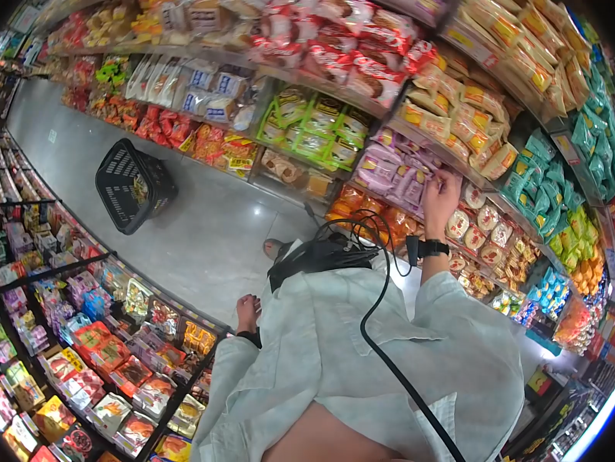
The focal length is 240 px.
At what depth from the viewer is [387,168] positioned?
578 millimetres

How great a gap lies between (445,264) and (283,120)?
1.756ft

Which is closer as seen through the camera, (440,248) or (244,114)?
(440,248)

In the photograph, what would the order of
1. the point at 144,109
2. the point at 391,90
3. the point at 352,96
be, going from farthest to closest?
the point at 144,109 → the point at 352,96 → the point at 391,90

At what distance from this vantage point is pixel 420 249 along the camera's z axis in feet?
1.60

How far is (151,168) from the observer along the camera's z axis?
1.17 meters

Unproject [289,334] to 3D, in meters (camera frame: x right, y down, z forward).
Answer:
(-0.025, 0.154, 0.329)

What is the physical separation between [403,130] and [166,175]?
1.51 m

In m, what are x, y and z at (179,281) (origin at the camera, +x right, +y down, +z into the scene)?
(-0.924, 0.368, 1.500)

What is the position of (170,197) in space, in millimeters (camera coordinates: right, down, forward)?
(-926, -227, 1400)

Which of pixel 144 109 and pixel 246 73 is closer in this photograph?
pixel 246 73

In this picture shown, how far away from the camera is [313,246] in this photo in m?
0.54

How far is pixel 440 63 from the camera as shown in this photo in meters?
0.30

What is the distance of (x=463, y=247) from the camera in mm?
626

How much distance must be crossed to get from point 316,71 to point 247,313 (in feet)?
2.04

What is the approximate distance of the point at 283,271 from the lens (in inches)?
20.49

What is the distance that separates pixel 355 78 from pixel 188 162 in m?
1.39

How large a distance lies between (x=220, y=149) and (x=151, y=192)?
571 millimetres

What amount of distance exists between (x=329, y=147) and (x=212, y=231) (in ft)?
3.75

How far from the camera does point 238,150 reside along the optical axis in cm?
79.0

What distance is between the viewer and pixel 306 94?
54.8cm

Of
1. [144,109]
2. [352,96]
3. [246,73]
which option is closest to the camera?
[352,96]

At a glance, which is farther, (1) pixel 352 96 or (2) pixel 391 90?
(1) pixel 352 96
